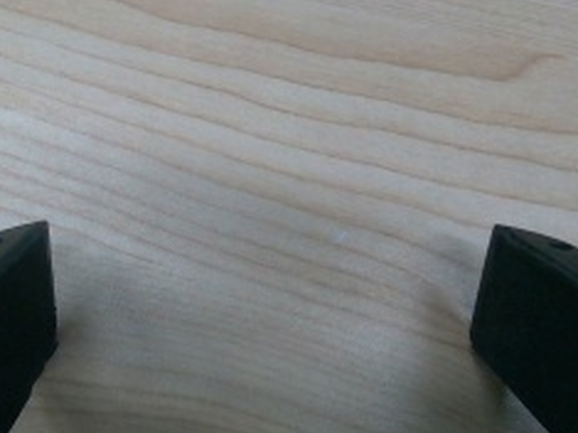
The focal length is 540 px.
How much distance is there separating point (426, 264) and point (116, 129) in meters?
0.074

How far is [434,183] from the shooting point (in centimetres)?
12.4

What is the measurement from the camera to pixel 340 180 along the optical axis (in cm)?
12.1

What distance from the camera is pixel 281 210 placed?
0.378 ft

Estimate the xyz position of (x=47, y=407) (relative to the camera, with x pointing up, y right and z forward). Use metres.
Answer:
(-0.034, -0.043, 0.090)

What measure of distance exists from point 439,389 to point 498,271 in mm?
26

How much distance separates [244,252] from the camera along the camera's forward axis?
0.359ft

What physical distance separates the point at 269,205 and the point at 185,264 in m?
0.022

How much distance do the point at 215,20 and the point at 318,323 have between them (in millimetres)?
85

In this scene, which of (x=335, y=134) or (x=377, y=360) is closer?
(x=377, y=360)

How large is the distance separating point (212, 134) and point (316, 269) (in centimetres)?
4.0

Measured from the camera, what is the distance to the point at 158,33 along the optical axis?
13.7cm

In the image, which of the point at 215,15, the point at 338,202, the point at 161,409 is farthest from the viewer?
the point at 215,15

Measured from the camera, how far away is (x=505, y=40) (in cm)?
14.9

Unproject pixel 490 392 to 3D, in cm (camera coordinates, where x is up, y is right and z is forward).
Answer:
(-3.2, 3.6, 10.2)

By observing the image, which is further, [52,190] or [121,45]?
[121,45]

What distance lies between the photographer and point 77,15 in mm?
137

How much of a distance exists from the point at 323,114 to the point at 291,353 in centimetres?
5.8

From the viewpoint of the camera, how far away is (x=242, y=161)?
12.1 cm

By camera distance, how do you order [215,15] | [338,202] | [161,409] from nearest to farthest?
[161,409] → [338,202] → [215,15]

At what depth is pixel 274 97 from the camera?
0.131 meters

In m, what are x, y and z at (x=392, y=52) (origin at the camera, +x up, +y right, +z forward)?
(0.042, 0.026, 0.142)

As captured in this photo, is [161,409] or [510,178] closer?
[161,409]
